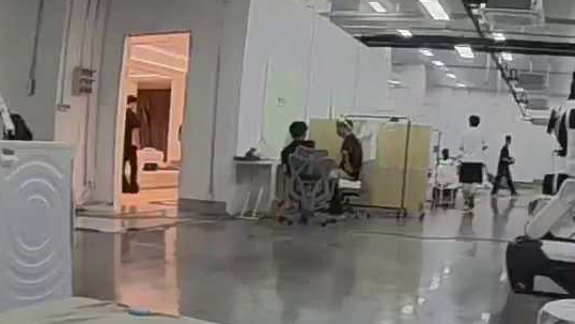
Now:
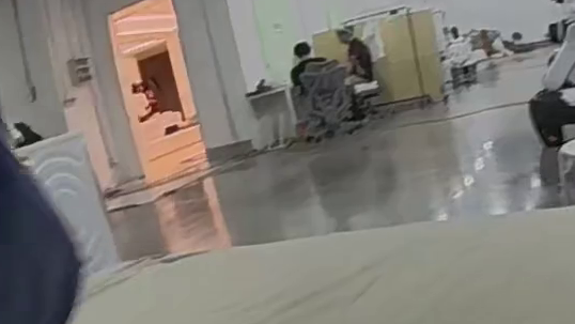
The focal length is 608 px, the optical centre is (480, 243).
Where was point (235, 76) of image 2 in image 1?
[229, 136]
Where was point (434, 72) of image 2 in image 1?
[417, 187]
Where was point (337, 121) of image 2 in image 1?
[313, 209]
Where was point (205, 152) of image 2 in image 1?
[177, 200]
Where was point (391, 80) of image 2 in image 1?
[375, 184]
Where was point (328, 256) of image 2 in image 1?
out of view
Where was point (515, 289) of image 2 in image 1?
out of view
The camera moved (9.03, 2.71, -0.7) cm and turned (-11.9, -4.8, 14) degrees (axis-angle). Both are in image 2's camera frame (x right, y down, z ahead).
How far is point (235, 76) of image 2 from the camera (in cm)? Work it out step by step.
Match in image 1: (229, 136)
Lens distortion: too large to triangulate
Depth: about 709.4 cm
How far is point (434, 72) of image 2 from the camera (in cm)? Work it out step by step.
Match in image 1: (417, 187)
Lens distortion: small
Corrected for the turn = (417, 187) rotated by (11.9, 4.8, -14) degrees = (439, 69)
Shift in x = 439 - 434 = 5 px, too small to triangulate
Depth: about 801.4 cm
